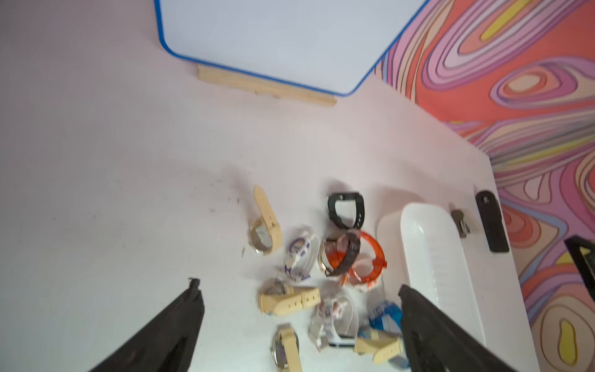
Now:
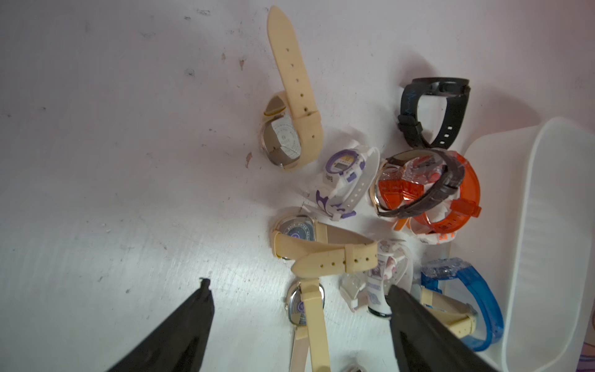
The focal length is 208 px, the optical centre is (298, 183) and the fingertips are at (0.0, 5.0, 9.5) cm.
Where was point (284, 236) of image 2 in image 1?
[266, 295]
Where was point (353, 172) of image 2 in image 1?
[303, 250]
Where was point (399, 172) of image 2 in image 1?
[335, 246]
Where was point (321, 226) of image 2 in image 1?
[289, 288]
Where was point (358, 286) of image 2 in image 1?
[319, 327]
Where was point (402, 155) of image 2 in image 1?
[332, 236]
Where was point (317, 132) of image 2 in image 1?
[279, 234]
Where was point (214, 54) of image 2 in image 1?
[224, 199]
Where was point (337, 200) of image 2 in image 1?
[298, 269]
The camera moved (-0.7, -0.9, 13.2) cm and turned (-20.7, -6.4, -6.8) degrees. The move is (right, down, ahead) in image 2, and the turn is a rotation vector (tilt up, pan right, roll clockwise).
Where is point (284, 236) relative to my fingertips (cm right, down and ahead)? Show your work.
In image 1: (266, 295)
Lens distortion: small, but non-square pixels can throw off triangulation
Depth by eye: about 15.0 cm
Right of the camera: about -1.0 cm
Down from the camera: about 3.6 cm
From the fingertips = (right, down, depth) - fingertips = (-1.0, 3.6, 15.0) - (0.0, 5.0, 9.5) = (-1.0, -1.4, 5.5) cm
Would the fingertips close on that exact spot? no
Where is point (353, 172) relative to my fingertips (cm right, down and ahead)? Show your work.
In image 1: (303, 250)
Lens distortion: small
Corrected for the turn = (303, 250) rotated by (20.7, 6.4, 6.8) degrees = (323, 174)
Disparity in x = 323 - 353 = -30 px
Pixels from centre = 323 - 298 = 25 px
Depth = (focal length * move right - pixels from centre * move ahead) / disparity = (208 * (-0.7) - 25 * 13.2) / (-30) = (-145.6 - 330) / (-30) = -475.6 / (-30) = 15.9 cm
Right of the camera = (x - centre x) * depth / focal length = (353 - 298) * 15.9 / 208 = 4.2 cm
Down from the camera = (y - centre y) * depth / focal length = (172 - 183) * 15.9 / 208 = -0.8 cm
From the fingertips = (right, down, depth) - fingertips = (4.2, -0.8, 15.9) - (0.0, 5.0, 9.5) = (4.2, -5.8, 6.4) cm
Would the fingertips close on that exact spot? no
